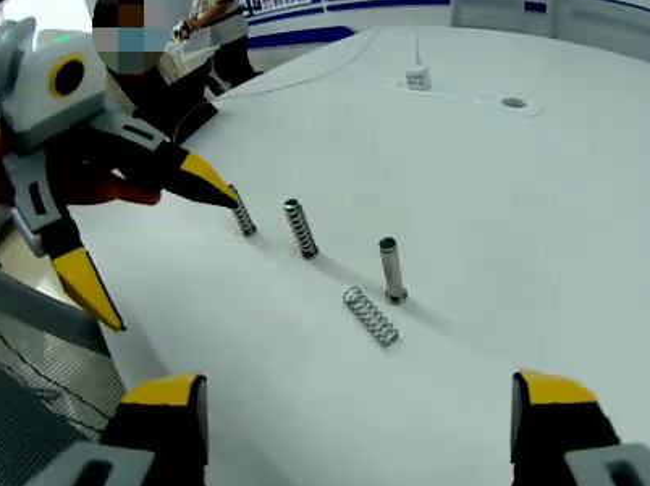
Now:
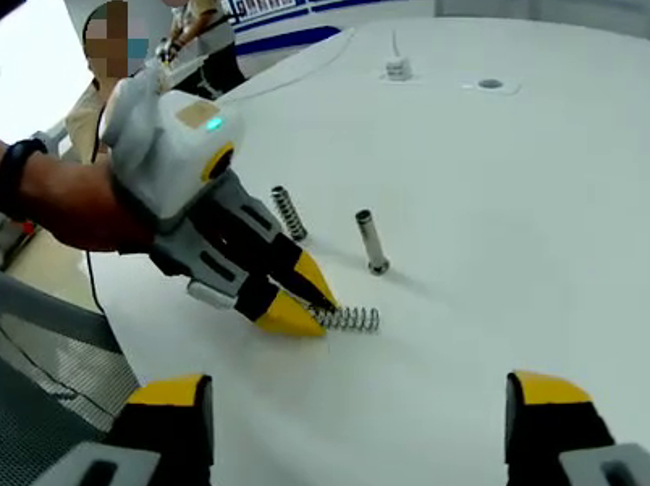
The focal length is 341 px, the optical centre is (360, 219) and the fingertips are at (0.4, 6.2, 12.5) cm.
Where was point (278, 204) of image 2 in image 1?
[291, 219]
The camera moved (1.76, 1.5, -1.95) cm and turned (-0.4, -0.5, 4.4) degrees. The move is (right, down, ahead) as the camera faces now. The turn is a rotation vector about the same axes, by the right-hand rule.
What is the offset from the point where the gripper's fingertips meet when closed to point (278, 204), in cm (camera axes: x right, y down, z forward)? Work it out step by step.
Same point in image 1: (291, 219)
Lens distortion: small
With the camera's turn undone = (291, 219) rotated by (0.4, 0.5, -4.4) degrees = (294, 222)
Shift in y = 222 - 204 = 18 px
Pixels from centre = 222 - 219 = 3 px
Depth = (focal length × move down - pixels from centre × move ahead) / shift = (341 × 1.5 - 3 × (-1.95)) / 18 = (511.5 - (-5.85)) / 18 = 517.35 / 18 = 28.7 cm
Right of the camera = (x - centre x) × depth / focal length = (278 - 360) × 28.7 / 341 = -6.9 cm
Down from the camera = (y - centre y) × depth / focal length = (204 - 219) × 28.7 / 341 = -1.3 cm
Offset = (right, down, depth) - fingertips = (-6.9, -1.3, 28.7) - (0.4, 6.2, 12.5) = (-7.3, -7.5, 16.2) cm
Between the fingers? no
